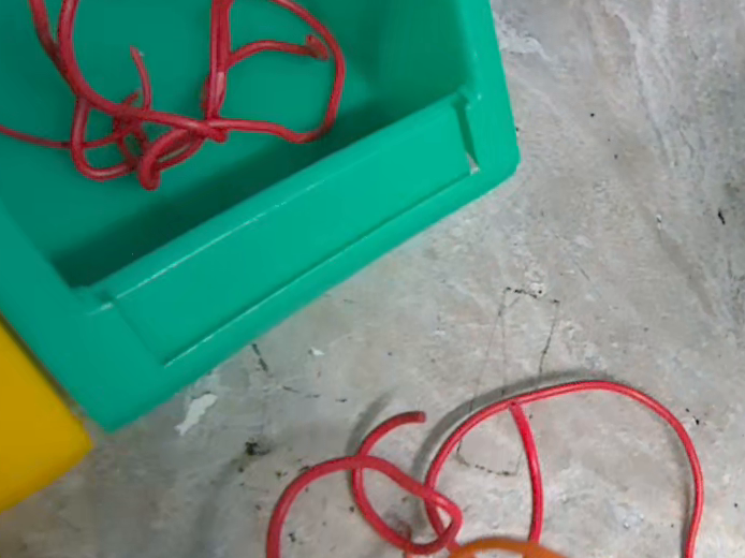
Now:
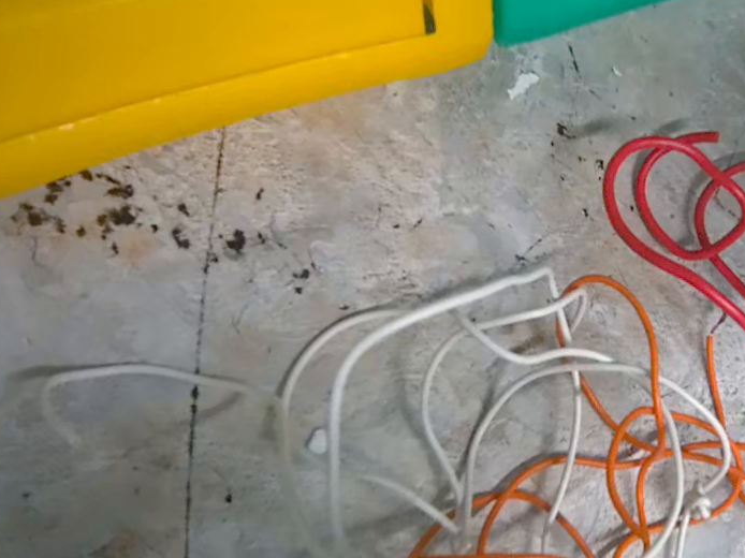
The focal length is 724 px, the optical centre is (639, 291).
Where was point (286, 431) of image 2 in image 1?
out of view
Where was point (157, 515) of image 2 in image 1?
out of view
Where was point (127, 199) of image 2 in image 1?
out of view
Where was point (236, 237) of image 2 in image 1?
out of view
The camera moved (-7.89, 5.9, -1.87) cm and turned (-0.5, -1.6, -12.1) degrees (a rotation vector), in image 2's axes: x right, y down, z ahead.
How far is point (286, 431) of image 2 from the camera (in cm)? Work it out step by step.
Match in image 1: out of view, so can't triangulate
Estimated depth ≈ 16.0 cm
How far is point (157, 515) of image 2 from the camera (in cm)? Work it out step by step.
Match in image 1: out of view, so can't triangulate
Estimated depth ≈ 14.7 cm
